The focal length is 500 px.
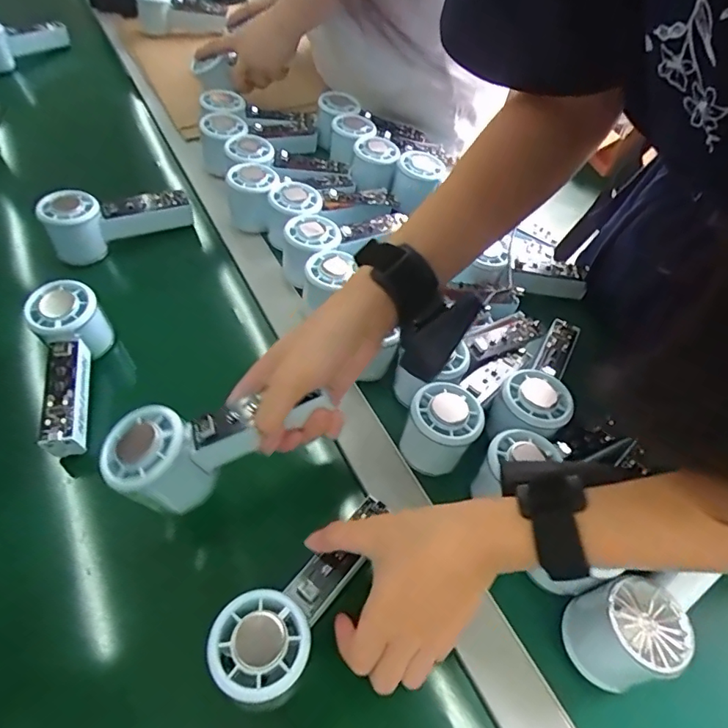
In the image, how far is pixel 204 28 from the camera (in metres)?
1.015

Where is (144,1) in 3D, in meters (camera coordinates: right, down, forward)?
(-0.399, -0.657, 0.902)

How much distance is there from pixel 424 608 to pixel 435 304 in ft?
0.639

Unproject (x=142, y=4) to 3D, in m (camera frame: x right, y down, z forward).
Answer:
(-0.402, -0.652, 0.900)

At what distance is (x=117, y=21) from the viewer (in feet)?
3.100

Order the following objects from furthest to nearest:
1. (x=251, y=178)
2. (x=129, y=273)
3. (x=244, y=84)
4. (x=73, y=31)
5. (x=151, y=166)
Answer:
1. (x=151, y=166)
2. (x=73, y=31)
3. (x=244, y=84)
4. (x=129, y=273)
5. (x=251, y=178)

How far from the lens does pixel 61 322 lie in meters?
0.420

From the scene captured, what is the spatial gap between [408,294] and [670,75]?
17.6 centimetres

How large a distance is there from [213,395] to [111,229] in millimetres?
539

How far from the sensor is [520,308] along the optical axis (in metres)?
0.499

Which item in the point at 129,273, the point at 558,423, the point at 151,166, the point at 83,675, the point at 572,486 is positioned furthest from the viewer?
the point at 151,166

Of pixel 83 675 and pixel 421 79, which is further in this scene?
pixel 83 675

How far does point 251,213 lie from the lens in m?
0.563

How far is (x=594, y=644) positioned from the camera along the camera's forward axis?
315mm

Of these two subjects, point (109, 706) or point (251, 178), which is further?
point (109, 706)

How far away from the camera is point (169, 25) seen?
916 millimetres

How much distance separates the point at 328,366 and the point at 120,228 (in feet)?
1.142

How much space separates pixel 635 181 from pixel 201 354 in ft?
2.437

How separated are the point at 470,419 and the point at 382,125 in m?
0.469

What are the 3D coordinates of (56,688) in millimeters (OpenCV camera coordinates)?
(-472, 499, 764)

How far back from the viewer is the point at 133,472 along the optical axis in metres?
0.314

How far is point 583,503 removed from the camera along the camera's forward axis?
261 mm
